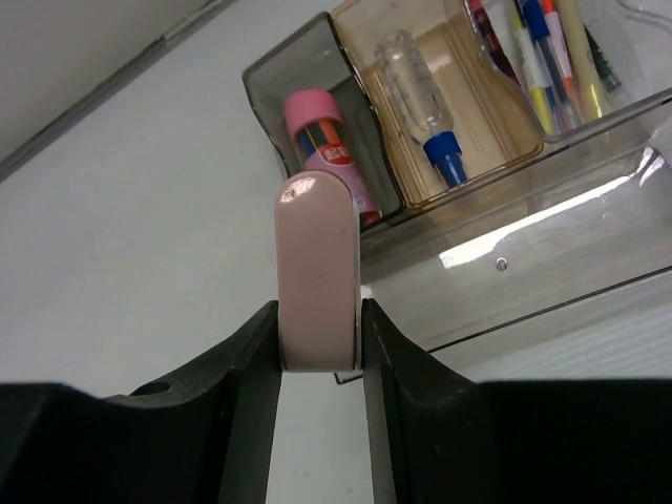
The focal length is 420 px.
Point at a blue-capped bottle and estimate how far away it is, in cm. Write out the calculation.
Location: (416, 93)
Edge pixels: (404, 118), (445, 100)
Size in pixels = sqrt((445 - 404)^2 + (118 - 100)^2) = 45 px
Actual size ≈ 3.0 cm
Depth = focal length * actual size / size in pixels = 420 * 3.0 / 45 = 28.0 cm
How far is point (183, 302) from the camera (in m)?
0.379
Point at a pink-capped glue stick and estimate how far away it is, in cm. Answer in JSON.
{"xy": [313, 118], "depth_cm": 30.3}
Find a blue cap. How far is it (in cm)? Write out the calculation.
Location: (442, 149)
Edge pixels: (435, 166), (460, 153)
Size in pixels = sqrt((460 - 435)^2 + (166 - 153)^2) = 28 px
Actual size ≈ 1.9 cm
Depth = focal length * actual size / size in pixels = 420 * 1.9 / 28 = 28.5 cm
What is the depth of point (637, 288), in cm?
24.4
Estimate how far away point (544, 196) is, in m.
0.271
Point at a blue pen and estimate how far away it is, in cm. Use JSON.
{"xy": [538, 26], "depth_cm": 26.9}
